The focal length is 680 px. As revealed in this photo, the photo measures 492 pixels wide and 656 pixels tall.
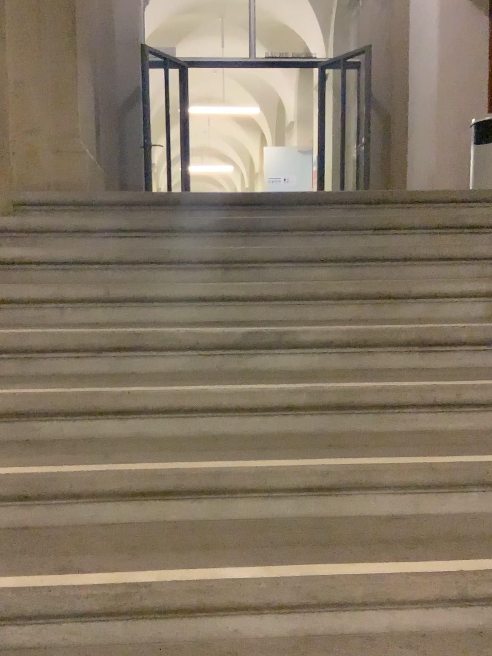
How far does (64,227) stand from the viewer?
3132mm

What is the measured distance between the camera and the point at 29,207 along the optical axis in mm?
3280

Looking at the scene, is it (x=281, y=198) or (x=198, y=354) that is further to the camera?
(x=281, y=198)

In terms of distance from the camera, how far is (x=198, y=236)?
3.14 metres

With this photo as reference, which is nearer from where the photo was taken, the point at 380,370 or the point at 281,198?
the point at 380,370

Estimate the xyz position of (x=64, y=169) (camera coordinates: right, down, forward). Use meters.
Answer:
(-1.00, -0.87, 3.73)

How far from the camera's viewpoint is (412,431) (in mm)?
2030

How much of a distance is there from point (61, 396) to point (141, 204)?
1.53 meters

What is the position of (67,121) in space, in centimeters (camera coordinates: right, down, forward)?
(-99, -115, 378)

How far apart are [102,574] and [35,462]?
0.49 m

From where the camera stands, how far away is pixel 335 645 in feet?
4.81

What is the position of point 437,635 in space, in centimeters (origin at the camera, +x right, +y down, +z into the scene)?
(42, 68, 150)

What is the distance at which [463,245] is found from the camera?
10.2ft

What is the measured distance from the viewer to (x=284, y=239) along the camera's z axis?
3156 mm

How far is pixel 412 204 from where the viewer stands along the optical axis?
11.4 feet

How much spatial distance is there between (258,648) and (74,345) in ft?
4.18

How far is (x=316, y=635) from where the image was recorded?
150cm

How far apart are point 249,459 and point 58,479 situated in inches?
20.7

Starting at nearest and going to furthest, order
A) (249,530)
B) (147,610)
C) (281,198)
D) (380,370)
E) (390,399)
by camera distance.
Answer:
1. (147,610)
2. (249,530)
3. (390,399)
4. (380,370)
5. (281,198)

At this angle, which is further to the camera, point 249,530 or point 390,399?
point 390,399

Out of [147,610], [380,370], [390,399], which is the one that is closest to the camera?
[147,610]

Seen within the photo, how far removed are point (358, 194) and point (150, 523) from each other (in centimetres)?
232

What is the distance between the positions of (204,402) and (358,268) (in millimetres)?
1118
